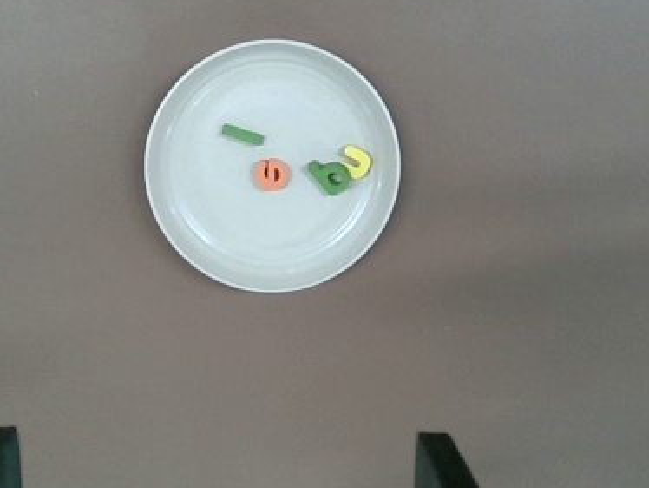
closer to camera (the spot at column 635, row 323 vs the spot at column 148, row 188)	the spot at column 148, row 188
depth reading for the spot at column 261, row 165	0.534 metres
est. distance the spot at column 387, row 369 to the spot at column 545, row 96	0.262 metres
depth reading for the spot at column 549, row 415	0.621 metres
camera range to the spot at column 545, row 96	0.548 metres
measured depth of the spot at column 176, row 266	0.556 metres
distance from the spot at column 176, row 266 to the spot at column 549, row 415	0.354 metres
